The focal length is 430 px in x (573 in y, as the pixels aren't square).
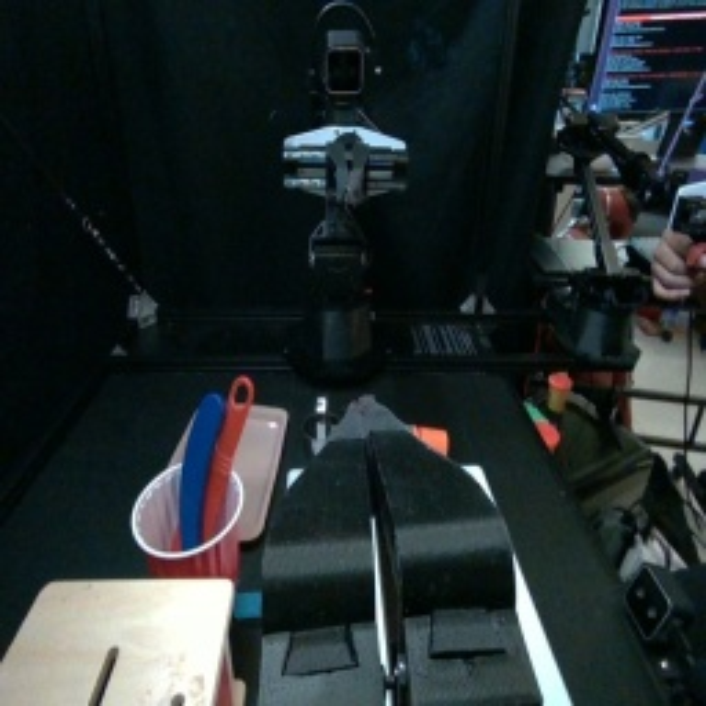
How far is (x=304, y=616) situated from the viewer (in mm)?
70

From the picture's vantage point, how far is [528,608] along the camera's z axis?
7.2 cm

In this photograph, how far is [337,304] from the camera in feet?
2.28

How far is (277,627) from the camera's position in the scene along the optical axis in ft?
0.23

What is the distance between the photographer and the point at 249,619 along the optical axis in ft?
0.23

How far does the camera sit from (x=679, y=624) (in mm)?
396

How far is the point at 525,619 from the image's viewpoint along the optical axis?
0.234ft
